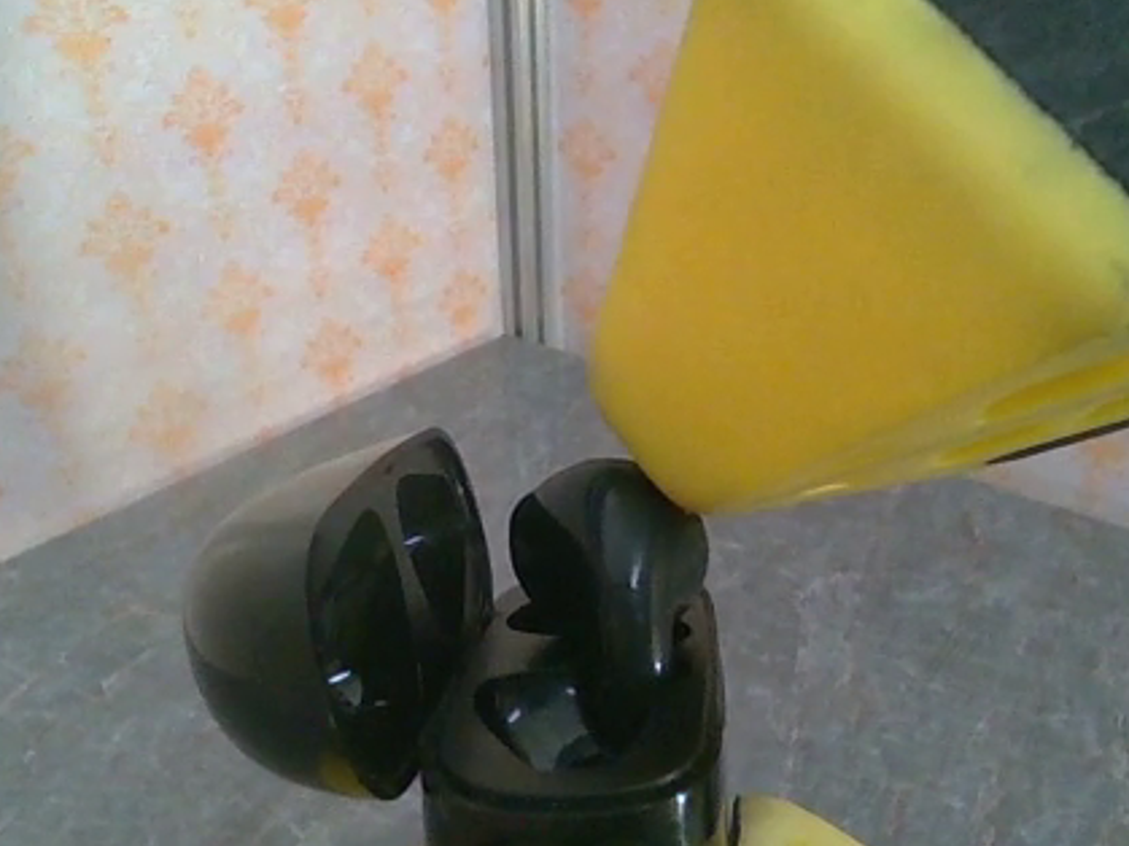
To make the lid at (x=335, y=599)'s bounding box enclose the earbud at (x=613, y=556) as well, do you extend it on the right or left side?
right

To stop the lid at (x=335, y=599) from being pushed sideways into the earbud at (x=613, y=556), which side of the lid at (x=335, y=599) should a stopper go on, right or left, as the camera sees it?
right

